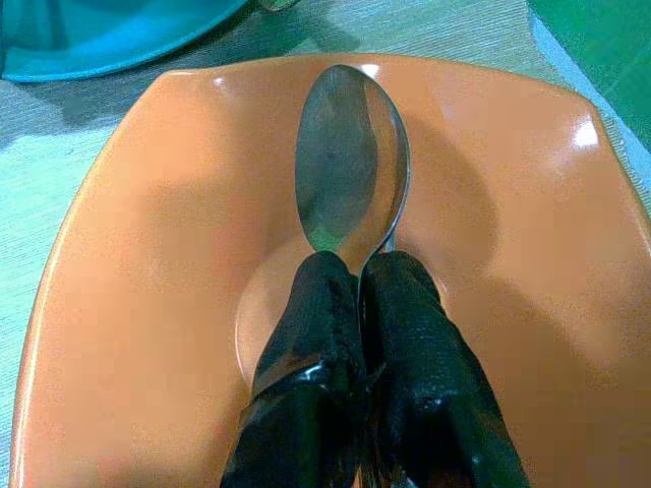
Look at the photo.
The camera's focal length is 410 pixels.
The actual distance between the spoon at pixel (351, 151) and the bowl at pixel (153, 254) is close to 7.8 cm.
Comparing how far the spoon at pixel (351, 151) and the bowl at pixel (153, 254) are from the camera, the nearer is the spoon.
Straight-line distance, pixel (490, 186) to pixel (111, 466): 15.1 cm.
